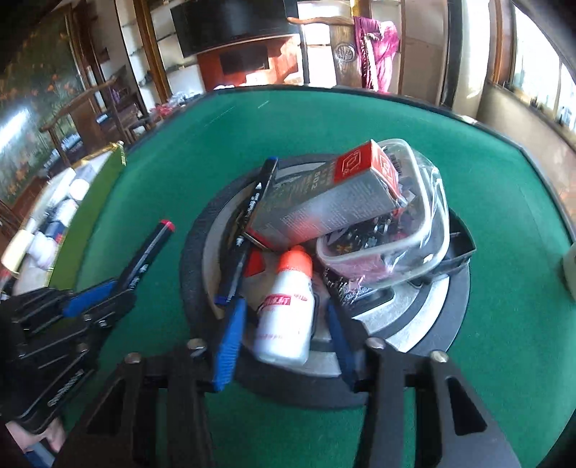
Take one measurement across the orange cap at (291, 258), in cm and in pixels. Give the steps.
Physical span ~ 1.9 cm
Edges: (280, 257), (311, 262)
Apparent span = sqrt((311 - 280)**2 + (262 - 257)**2) = 31 px
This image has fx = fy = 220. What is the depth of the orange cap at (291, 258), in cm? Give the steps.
Distance = focal length * physical span / apparent span = 220 * 1.9 / 31 = 13.5 cm
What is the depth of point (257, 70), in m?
1.65
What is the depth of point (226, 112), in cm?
37.2
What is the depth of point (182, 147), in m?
0.30
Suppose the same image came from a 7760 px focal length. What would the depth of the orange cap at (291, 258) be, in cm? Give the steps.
Distance = focal length * physical span / apparent span = 7760 * 1.9 / 31 = 475.6 cm
